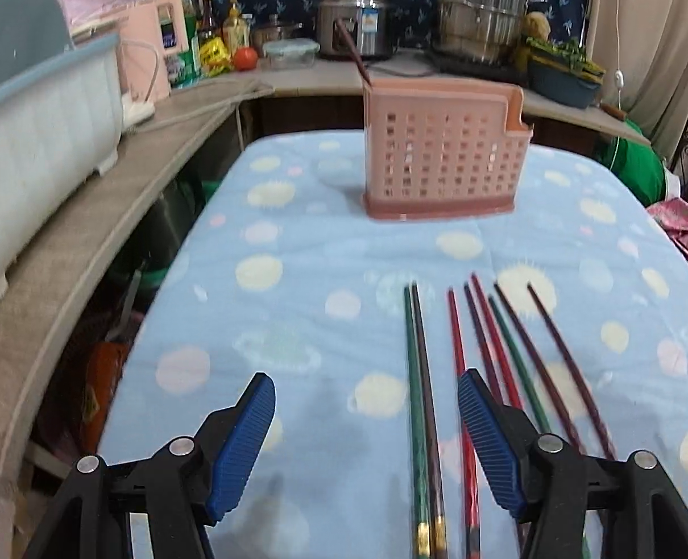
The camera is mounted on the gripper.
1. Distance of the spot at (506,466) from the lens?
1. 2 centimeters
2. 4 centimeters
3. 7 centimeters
3
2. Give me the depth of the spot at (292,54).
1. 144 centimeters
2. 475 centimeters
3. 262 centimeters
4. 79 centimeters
4
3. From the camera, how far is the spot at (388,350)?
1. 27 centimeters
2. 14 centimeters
1
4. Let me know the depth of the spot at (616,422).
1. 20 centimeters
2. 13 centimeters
1
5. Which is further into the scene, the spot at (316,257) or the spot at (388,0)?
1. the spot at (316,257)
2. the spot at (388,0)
2
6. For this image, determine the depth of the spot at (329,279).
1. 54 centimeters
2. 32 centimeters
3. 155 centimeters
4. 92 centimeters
2
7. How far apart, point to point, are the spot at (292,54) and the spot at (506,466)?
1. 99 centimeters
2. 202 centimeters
1
